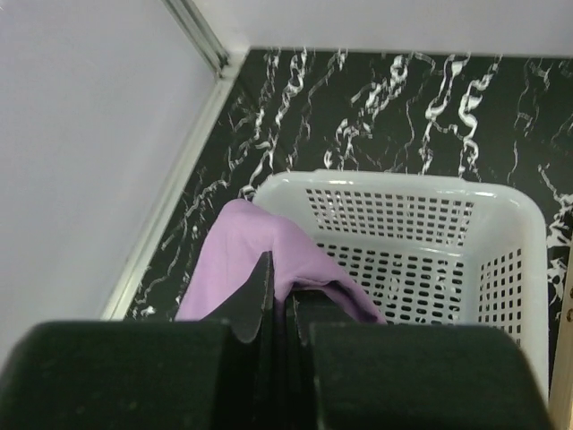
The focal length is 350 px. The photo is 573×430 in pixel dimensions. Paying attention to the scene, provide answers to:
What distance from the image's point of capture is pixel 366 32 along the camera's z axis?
1.646 feet

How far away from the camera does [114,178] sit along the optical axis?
536 millimetres

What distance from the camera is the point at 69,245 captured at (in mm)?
497

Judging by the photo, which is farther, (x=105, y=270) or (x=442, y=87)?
(x=105, y=270)

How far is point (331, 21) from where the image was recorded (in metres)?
0.505

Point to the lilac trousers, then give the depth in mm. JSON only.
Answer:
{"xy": [268, 241], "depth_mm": 136}

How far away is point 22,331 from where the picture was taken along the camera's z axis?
0.467m

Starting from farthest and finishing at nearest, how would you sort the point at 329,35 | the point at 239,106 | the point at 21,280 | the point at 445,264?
the point at 239,106 → the point at 329,35 → the point at 21,280 → the point at 445,264

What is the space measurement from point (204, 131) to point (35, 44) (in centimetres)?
24.6

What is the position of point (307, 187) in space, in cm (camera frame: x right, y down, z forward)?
(2.1, -3.2, 36.8)

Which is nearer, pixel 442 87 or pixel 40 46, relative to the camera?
pixel 40 46

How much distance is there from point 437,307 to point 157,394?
0.389 m

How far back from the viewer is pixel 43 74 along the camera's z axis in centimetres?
41.6

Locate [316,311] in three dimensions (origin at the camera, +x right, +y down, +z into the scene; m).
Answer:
(0.007, 0.023, 0.086)

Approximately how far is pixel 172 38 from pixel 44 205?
0.327 metres

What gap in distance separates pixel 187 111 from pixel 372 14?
350 millimetres

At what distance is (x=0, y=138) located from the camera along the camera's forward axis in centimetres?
39.4

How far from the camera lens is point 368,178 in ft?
1.105
